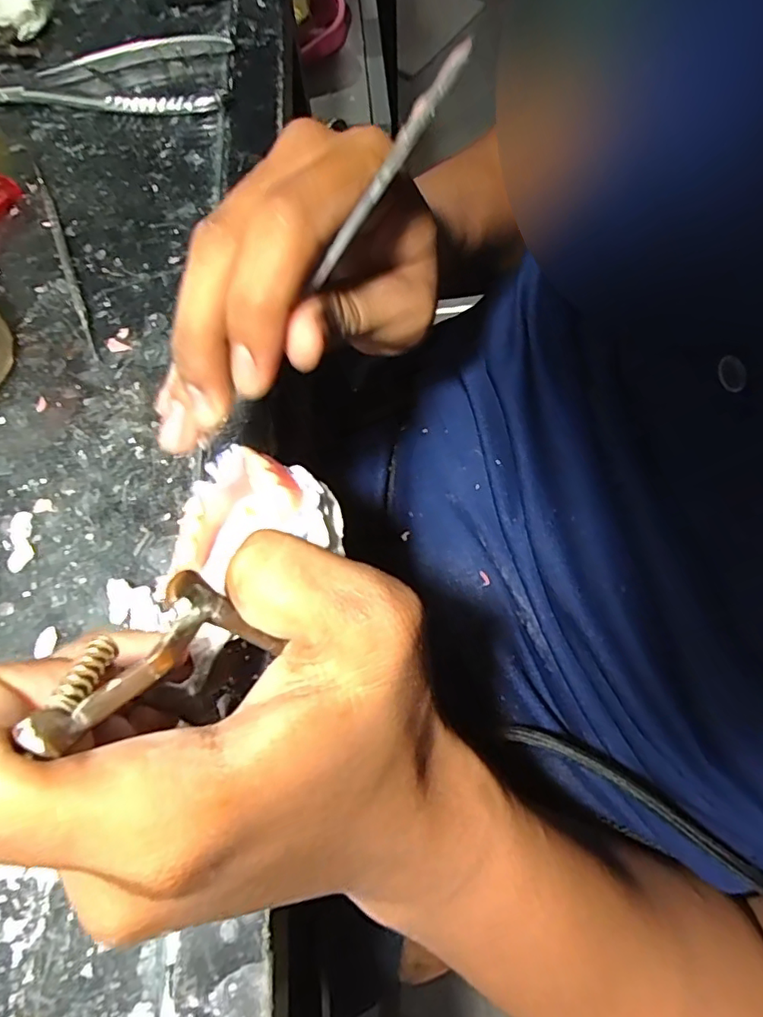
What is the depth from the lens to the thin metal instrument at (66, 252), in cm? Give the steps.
Edges: (34, 169), (98, 354)
True size across the view ≈ 10.6 cm
Size in pixels = √((98 − 34)² + (354 − 169)²) = 196 px
Focal length ≈ 570 px
Distance = focal length × true size / size in pixels = 570 × 10.6 / 196 = 30.8 cm
